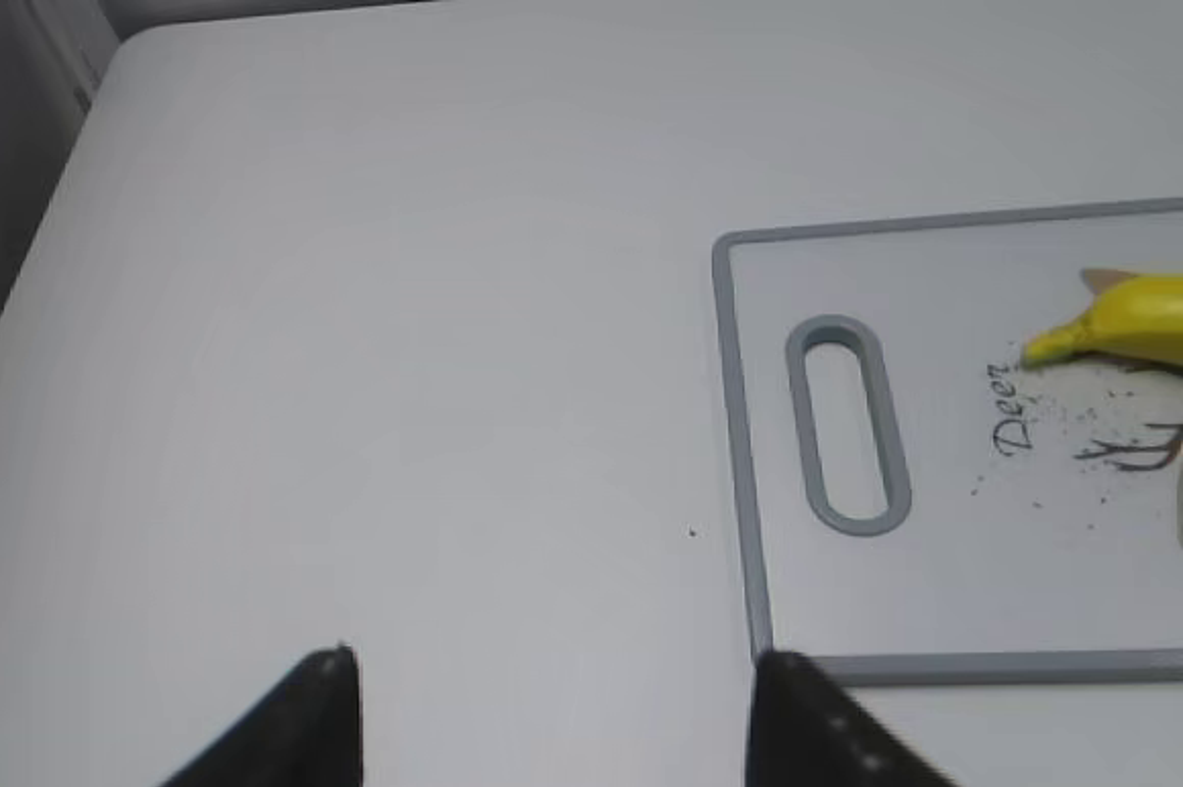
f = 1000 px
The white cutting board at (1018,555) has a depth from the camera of 37.9 cm.
